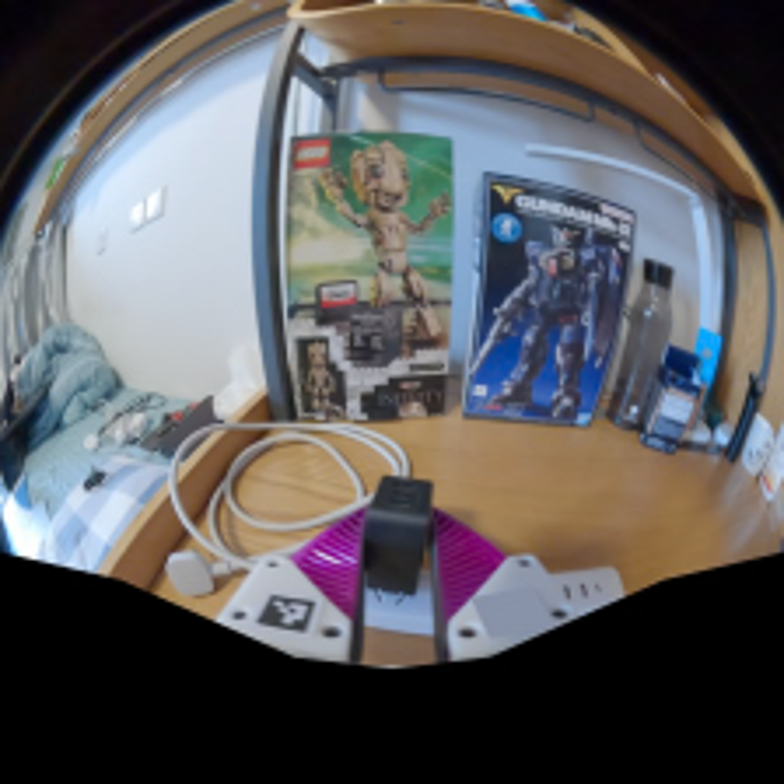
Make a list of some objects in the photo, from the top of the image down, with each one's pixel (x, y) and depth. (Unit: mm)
1. blue Gundam model box: [551, 292]; 294 mm
2. white charging cable: [194, 575]; 154 mm

